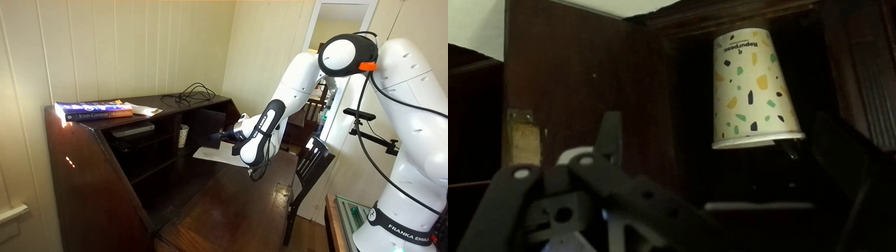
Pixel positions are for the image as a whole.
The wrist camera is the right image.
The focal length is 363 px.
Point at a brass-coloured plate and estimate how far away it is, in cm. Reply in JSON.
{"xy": [525, 142], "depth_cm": 22.9}
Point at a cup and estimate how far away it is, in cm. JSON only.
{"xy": [749, 90], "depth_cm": 33.4}
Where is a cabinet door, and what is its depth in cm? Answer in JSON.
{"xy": [565, 66], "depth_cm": 27.4}
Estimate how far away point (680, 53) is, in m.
0.394
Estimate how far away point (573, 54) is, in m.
0.283
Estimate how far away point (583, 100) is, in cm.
27.7
